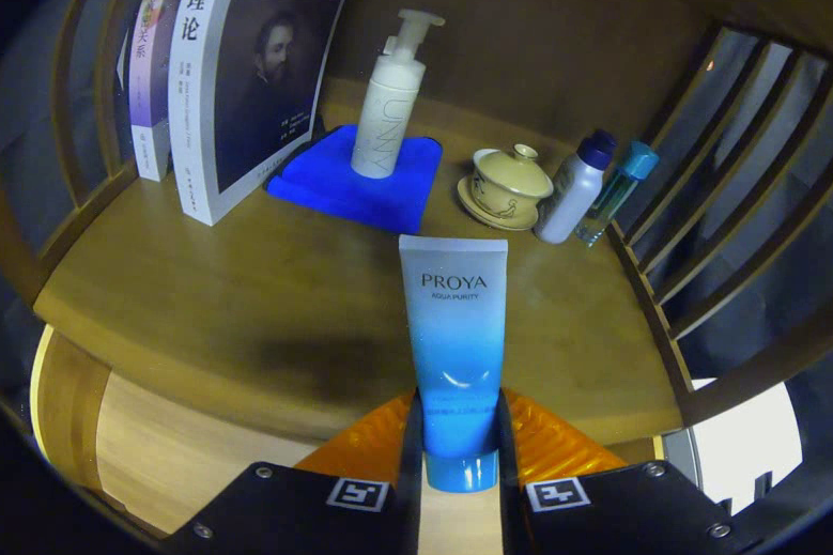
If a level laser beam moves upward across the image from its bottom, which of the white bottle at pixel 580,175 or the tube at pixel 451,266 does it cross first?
the tube
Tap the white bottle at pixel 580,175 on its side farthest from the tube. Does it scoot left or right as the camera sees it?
left
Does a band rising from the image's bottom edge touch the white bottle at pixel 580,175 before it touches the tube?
no
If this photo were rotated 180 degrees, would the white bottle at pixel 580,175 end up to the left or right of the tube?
left
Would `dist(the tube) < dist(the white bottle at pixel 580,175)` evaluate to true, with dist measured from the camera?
yes
